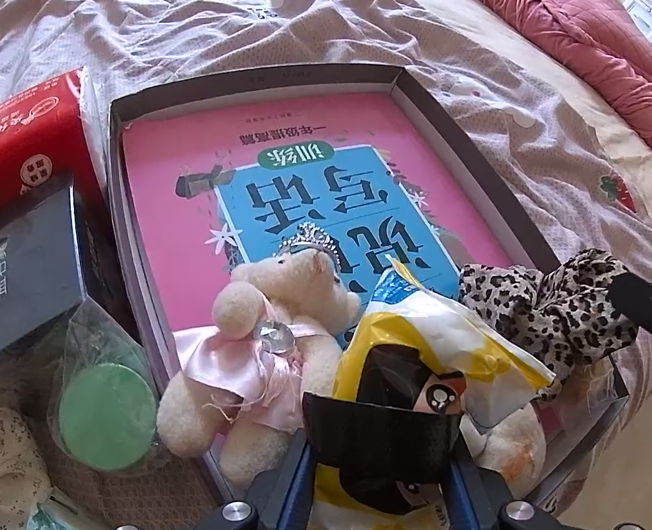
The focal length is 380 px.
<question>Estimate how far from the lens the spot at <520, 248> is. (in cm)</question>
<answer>23.3</answer>
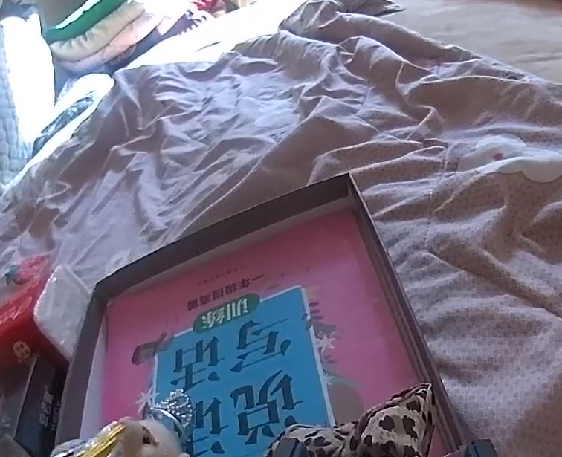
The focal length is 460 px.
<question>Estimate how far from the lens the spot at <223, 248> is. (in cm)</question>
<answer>35.4</answer>
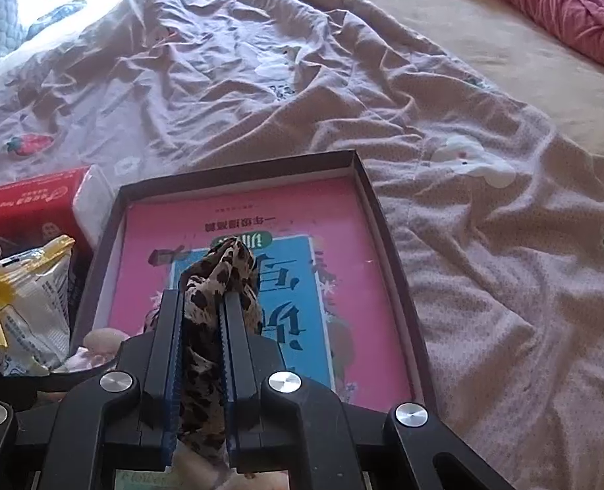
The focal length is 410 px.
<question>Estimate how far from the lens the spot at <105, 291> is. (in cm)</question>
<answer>29.8</answer>
